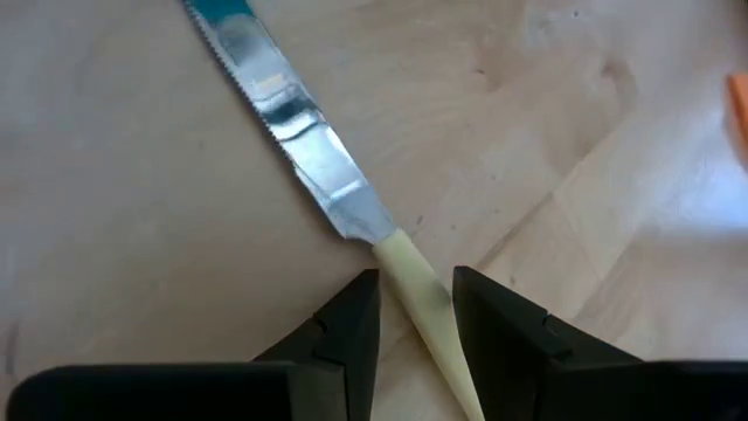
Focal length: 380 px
[request] Tell me the gap between the fingertips and the metal blade located at (292, 123). (in mm)
[reply] 55
